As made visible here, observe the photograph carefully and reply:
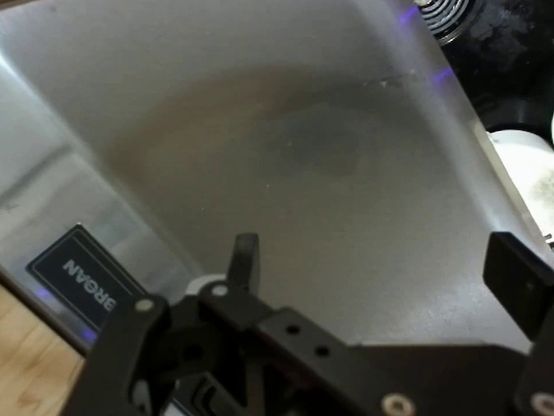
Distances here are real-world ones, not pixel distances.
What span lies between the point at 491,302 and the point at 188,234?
165mm

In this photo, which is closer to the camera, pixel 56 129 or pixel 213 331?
pixel 213 331

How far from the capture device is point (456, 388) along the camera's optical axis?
8.1cm

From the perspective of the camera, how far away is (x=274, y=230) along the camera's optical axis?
217 mm

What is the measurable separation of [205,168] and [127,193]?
0.043 m

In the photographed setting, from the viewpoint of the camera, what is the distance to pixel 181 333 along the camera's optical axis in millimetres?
111

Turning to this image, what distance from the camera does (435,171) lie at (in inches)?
7.66

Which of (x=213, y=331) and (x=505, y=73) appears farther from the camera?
(x=505, y=73)

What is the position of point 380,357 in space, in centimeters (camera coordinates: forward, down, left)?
(9.1, 3.3, -2.3)

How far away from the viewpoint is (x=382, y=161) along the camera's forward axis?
0.195 metres

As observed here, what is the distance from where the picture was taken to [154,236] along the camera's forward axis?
0.223 meters

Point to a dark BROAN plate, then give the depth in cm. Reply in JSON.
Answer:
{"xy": [86, 278], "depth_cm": 19.3}

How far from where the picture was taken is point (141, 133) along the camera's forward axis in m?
0.203

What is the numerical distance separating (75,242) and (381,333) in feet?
0.541

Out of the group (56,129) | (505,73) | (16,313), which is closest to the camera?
(16,313)

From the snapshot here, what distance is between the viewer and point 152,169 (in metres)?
0.210

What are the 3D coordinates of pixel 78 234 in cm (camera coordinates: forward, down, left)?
(19.6, 1.2, 9.0)

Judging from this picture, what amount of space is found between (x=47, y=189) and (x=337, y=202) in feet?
0.433
